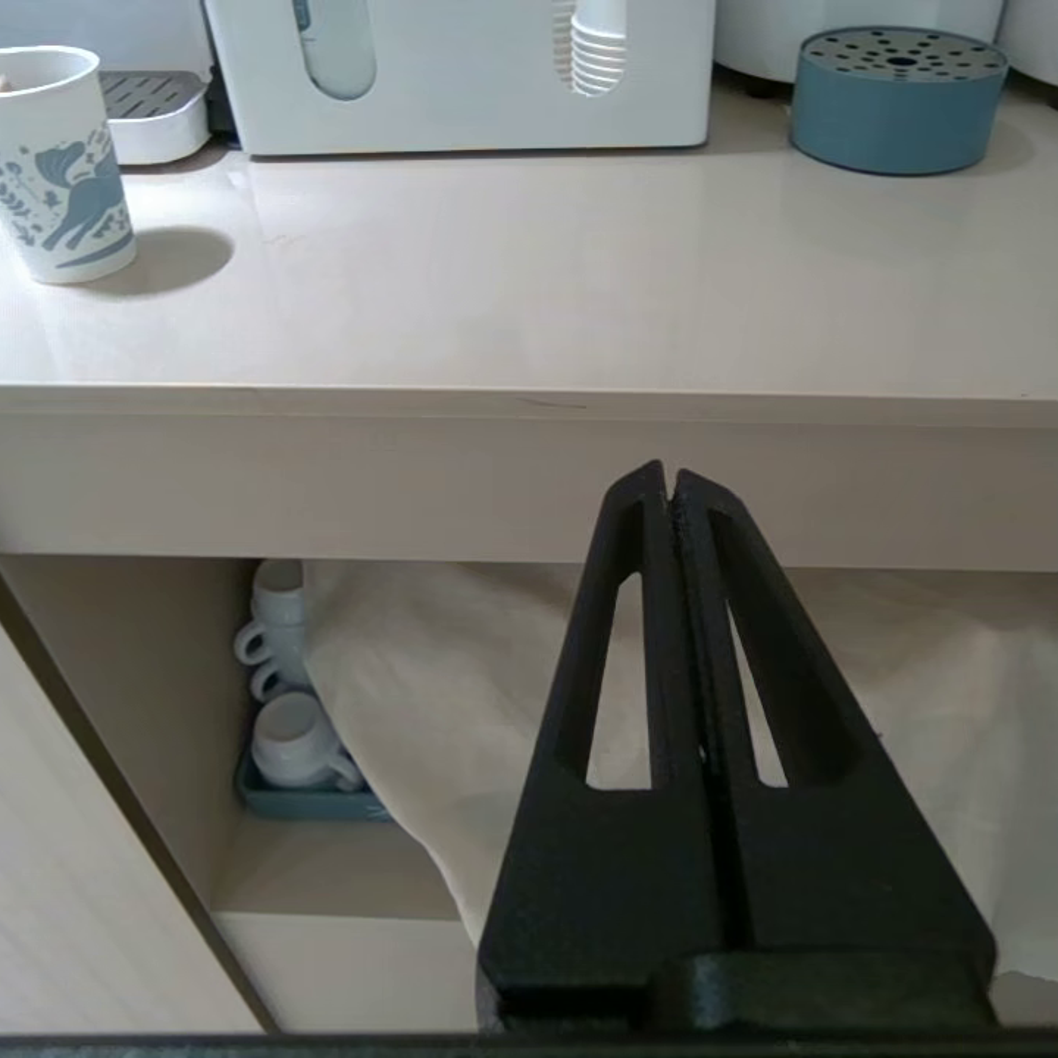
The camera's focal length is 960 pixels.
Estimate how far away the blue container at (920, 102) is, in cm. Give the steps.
Real size ≈ 11.1 cm
Edges: (793, 92), (995, 109)
Size in pixels = √((995 − 793)² + (109 − 92)²) = 203 px
Distance = focal length × real size ÷ size in pixels = 960 × 11.1 ÷ 203 = 52.5 cm
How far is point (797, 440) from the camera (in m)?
0.40
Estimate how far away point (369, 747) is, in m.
0.71
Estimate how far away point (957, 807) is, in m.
0.68
